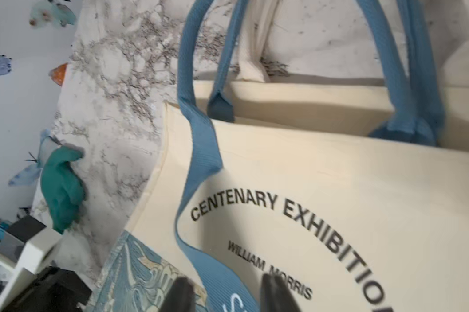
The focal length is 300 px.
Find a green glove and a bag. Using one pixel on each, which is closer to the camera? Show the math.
Green glove: pixel (62, 186), depth: about 52.7 cm
Bag: pixel (458, 266), depth: about 13.9 cm
Compare the depths: 13.9 < 52.7
Closer to the camera: bag
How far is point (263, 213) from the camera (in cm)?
22.9
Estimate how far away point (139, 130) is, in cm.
42.2
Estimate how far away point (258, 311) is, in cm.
20.7
